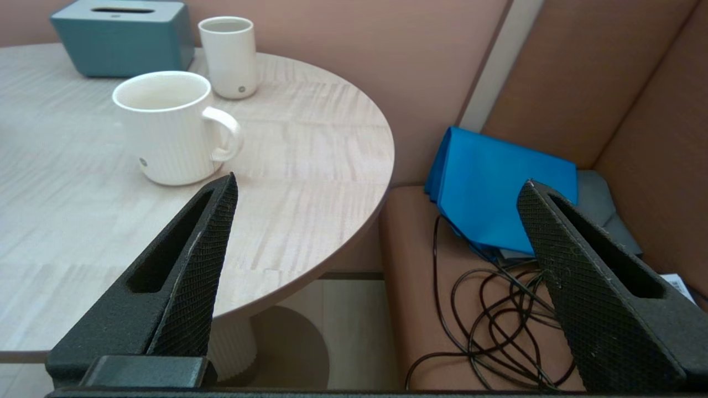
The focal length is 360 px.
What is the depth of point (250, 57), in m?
0.519
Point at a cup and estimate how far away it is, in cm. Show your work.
Location: (166, 127)
Endpoints: (130, 151), (209, 102)
Apparent size = sqrt((209 - 130)^2 + (151 - 102)^2) = 93 px
Real size: about 9.7 cm
Depth = focal length * real size / apparent size = 360 * 9.7 / 93 = 37.5 cm
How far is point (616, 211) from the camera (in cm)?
75.7
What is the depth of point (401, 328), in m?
0.621
